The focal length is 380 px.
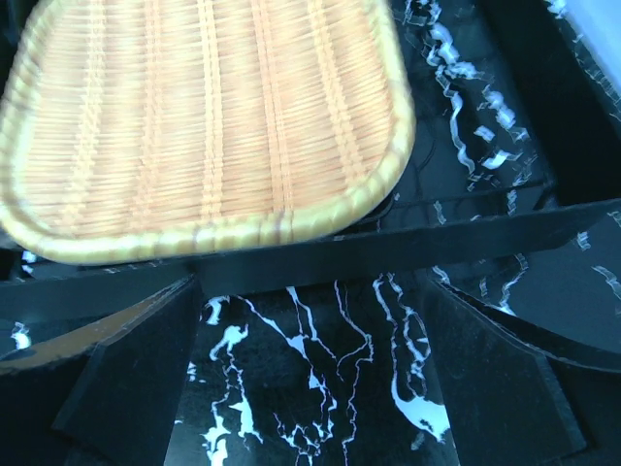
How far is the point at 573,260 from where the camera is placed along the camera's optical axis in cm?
20.2

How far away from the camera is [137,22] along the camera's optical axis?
0.718 feet

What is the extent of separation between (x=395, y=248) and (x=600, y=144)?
0.339 feet

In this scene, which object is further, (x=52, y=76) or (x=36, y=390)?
(x=52, y=76)

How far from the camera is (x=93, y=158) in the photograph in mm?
183

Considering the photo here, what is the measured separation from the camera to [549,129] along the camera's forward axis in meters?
0.20

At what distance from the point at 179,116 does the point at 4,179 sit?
83mm

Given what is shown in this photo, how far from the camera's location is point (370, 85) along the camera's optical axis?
18.0 centimetres

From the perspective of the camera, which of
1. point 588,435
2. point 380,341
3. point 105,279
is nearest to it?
point 588,435

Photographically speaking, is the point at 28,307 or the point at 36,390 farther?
the point at 28,307

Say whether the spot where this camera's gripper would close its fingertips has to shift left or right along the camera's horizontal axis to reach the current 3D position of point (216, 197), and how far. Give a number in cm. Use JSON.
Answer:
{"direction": "left", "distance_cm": 4.1}

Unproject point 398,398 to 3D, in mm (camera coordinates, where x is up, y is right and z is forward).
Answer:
(-77, 40, 180)

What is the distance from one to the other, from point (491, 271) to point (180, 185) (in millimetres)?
164

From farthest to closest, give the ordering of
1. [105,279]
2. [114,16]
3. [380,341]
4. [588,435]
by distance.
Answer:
[114,16] → [380,341] → [105,279] → [588,435]

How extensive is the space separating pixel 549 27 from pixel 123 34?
0.23m

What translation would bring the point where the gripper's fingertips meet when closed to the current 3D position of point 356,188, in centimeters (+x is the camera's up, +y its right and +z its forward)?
(3.9, 1.9, 0.4)

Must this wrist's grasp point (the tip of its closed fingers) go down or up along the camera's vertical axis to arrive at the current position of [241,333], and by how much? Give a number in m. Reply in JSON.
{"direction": "down", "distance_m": 0.030}

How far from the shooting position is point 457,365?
0.374ft

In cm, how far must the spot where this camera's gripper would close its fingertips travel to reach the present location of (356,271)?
3.1

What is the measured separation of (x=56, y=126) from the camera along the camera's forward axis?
18.8 cm

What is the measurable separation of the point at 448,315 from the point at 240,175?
0.11m

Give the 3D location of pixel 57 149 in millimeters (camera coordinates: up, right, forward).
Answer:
(42, -124, 182)

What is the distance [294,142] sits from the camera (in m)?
0.18

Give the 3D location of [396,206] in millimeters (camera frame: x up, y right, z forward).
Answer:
(18, 48, 222)

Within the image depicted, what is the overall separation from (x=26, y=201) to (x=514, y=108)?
0.28m

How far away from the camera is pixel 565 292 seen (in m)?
0.20
